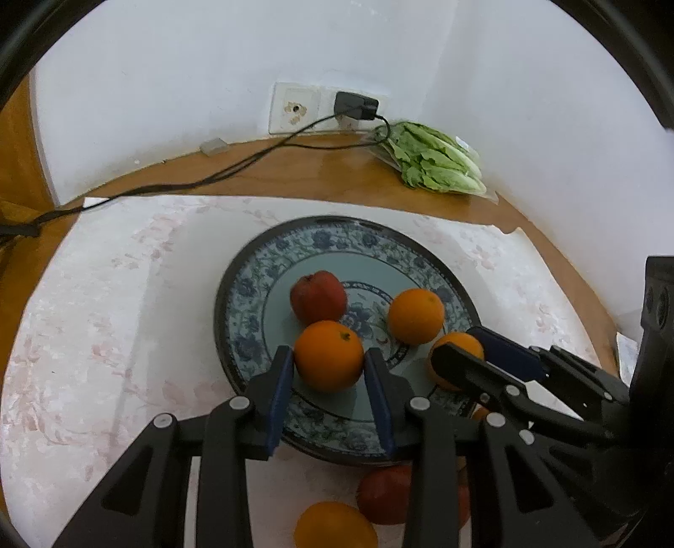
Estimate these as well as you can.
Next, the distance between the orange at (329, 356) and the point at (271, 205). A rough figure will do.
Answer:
7 inches
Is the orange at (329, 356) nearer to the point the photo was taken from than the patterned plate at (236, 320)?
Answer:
yes
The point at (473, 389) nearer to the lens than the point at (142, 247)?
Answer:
yes
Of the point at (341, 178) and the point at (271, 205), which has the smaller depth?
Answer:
the point at (271, 205)
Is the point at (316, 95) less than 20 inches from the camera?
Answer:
yes
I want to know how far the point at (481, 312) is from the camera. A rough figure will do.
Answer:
8 inches
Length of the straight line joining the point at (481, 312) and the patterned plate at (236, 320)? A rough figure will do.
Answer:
8 inches
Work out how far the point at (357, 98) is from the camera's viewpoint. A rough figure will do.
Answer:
13 inches
